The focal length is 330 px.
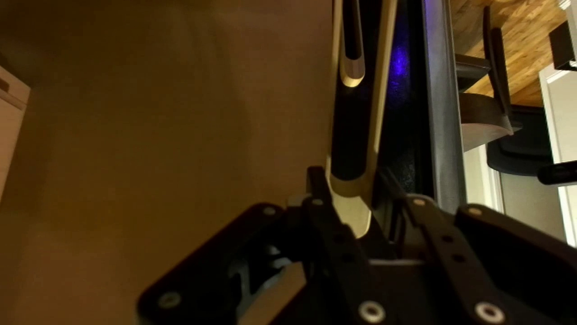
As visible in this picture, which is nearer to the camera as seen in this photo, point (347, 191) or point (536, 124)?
point (347, 191)

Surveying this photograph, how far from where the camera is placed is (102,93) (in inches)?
13.41

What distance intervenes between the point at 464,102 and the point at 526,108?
2064 mm

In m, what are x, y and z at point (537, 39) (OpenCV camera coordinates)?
(1.668, -0.834, 2.238)

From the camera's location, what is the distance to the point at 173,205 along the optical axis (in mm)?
320

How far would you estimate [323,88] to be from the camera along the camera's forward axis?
0.37 meters

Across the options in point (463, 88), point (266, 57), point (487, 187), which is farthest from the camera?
point (487, 187)

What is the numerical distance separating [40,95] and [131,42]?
4.08 inches

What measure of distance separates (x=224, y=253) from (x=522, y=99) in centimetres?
377.2

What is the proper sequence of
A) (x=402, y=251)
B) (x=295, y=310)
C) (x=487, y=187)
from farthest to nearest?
(x=487, y=187)
(x=402, y=251)
(x=295, y=310)

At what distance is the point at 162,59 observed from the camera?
1.178 feet

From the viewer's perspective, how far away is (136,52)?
358 millimetres

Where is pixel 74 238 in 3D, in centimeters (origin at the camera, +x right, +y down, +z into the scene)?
(-19.7, 6.8, 30.2)

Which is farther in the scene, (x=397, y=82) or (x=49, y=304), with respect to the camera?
(x=397, y=82)

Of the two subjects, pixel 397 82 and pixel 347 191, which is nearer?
pixel 347 191

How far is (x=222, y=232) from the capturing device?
0.11 metres

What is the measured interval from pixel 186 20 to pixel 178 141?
145mm

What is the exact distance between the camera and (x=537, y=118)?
3.20 metres

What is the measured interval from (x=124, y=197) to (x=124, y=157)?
1.58 inches

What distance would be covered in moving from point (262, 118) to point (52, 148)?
20.5cm

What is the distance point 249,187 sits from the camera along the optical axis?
1.091 ft

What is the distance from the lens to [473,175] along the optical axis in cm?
356.3

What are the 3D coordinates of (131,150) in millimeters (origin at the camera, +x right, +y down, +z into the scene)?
(-159, -12, 329)
